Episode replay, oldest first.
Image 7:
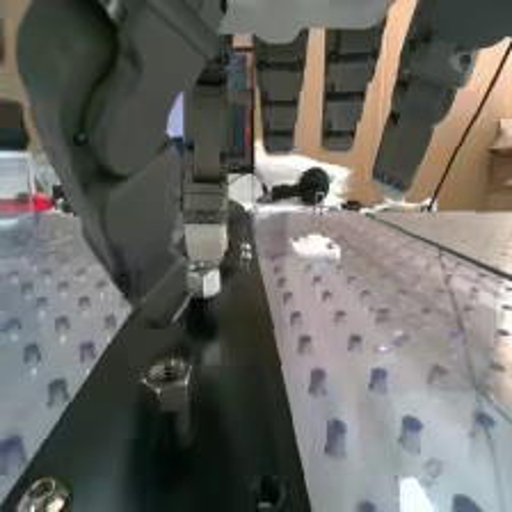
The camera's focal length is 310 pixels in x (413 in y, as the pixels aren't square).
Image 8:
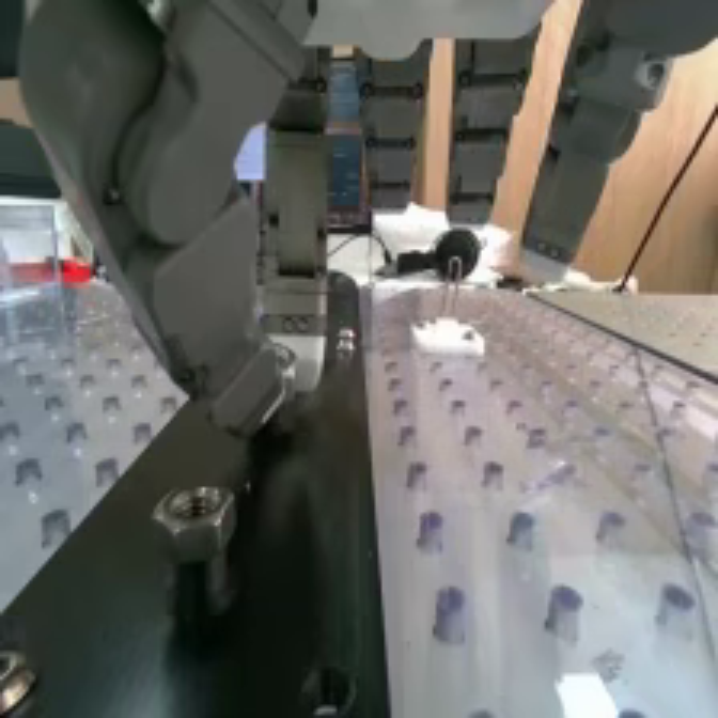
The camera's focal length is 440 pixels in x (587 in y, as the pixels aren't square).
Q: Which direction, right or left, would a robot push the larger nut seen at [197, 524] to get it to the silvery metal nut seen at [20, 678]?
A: Left
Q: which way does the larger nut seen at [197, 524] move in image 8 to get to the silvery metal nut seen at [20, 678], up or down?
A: Down
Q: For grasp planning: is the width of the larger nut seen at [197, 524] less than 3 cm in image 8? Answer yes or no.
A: Yes
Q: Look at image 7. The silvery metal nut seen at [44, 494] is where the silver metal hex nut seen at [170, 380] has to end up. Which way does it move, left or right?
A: Left
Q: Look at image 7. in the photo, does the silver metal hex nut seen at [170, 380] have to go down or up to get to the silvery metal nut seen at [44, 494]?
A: Down
